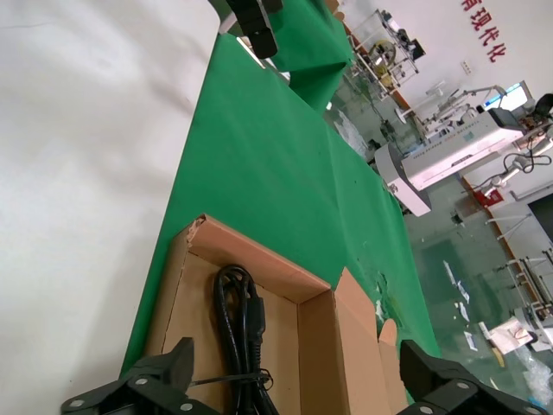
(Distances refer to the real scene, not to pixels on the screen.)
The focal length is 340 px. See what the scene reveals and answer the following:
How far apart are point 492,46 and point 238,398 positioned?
5.49m

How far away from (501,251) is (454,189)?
1248mm

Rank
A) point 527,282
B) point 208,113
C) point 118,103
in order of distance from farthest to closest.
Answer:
1. point 527,282
2. point 208,113
3. point 118,103

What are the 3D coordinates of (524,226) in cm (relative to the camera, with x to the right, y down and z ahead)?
(410.9, 27.1, 557.9)

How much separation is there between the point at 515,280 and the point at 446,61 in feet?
11.77

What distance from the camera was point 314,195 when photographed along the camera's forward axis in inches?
22.08

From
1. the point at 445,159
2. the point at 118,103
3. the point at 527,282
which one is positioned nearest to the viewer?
the point at 118,103

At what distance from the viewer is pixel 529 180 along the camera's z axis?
5.50 m

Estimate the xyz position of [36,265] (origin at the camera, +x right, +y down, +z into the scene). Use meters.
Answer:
(-0.154, 0.036, 0.214)

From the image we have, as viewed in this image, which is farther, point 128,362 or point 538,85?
point 538,85

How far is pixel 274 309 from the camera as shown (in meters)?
0.37

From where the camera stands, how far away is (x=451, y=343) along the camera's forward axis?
269.6 centimetres

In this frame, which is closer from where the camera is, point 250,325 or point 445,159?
point 250,325

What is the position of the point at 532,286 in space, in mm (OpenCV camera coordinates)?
(3859, 1165, 5077)

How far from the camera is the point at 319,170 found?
0.62 metres

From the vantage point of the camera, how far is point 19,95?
258mm

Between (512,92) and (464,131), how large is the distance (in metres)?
2.62

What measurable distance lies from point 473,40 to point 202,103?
16.973 feet

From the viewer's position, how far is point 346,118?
3.48 meters

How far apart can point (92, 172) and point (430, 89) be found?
5.43 metres

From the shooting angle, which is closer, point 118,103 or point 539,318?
point 118,103

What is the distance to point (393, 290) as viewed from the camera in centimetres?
61.3

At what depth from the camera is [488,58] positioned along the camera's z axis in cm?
447.3
